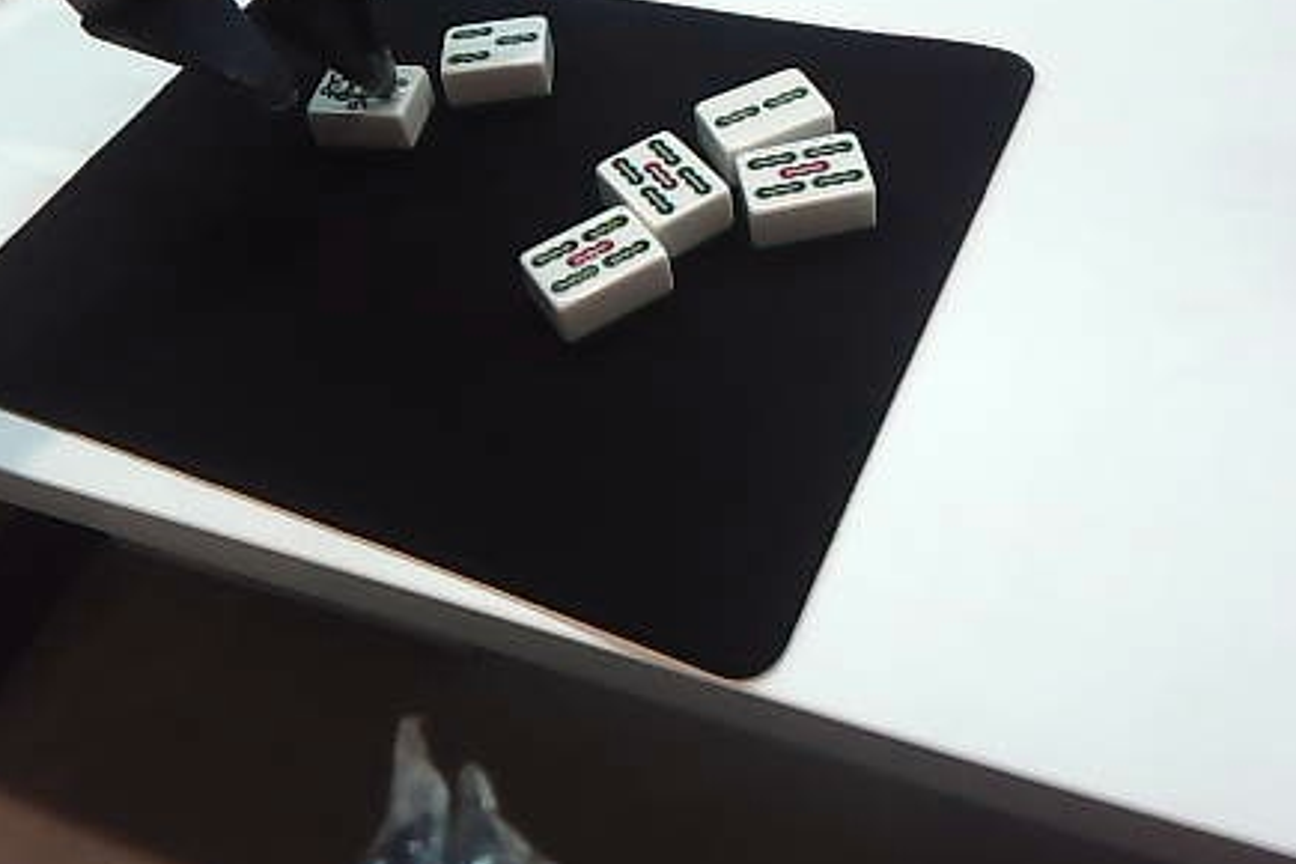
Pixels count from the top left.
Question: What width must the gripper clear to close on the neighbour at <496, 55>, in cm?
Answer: Probably around 4.7 cm.

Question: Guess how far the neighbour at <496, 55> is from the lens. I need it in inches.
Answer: It's roughly 21.9 in from the lens.

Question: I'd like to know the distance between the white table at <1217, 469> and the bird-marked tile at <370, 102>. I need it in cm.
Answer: It's about 33.5 cm.

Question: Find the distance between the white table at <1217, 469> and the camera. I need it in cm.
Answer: 39.4 cm from the camera.

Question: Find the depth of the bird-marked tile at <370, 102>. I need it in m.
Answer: About 0.549 m from the camera.

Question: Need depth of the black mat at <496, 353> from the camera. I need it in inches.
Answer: It's about 18.6 in away.

